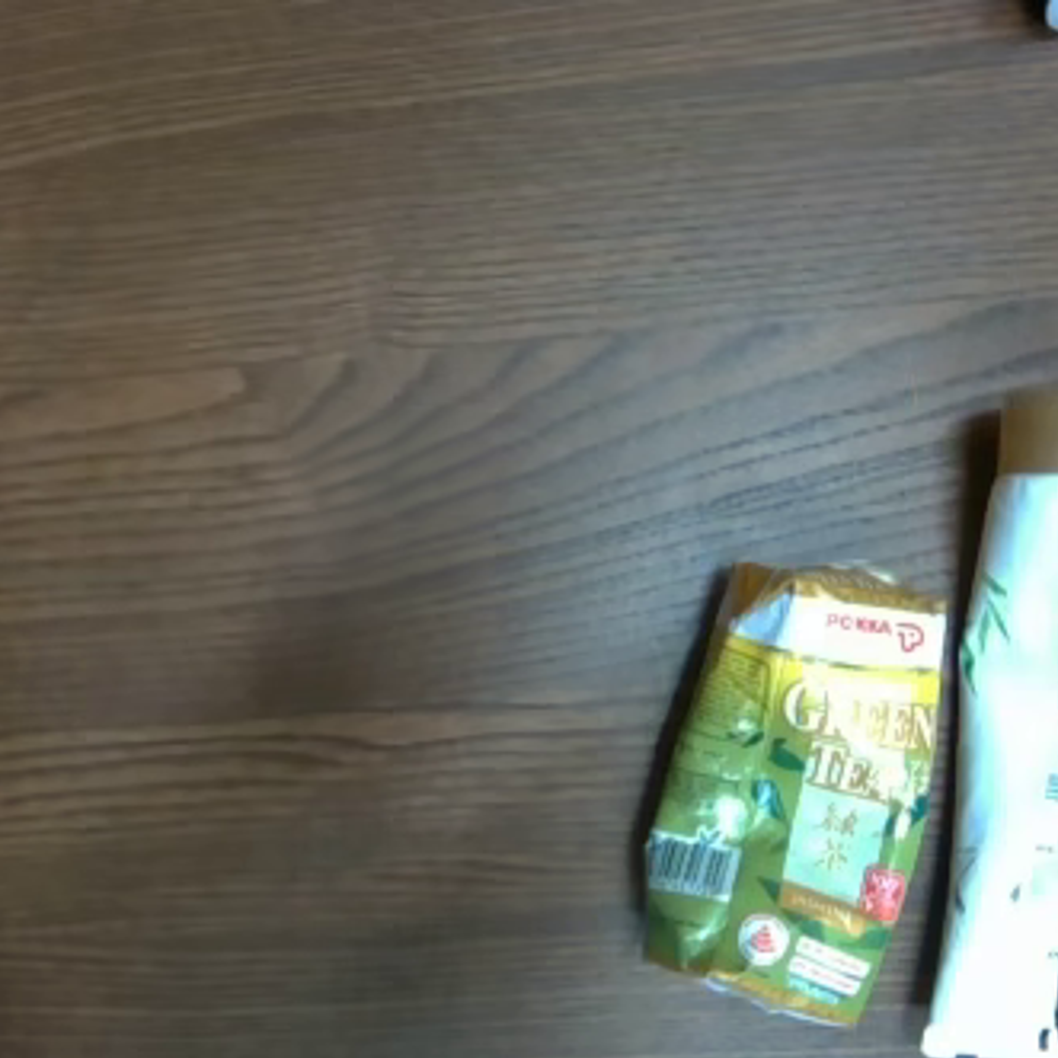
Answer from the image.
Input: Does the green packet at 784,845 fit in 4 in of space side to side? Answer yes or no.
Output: yes
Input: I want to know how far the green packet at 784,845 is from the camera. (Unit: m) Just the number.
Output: 0.315
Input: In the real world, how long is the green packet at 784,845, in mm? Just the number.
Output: 127
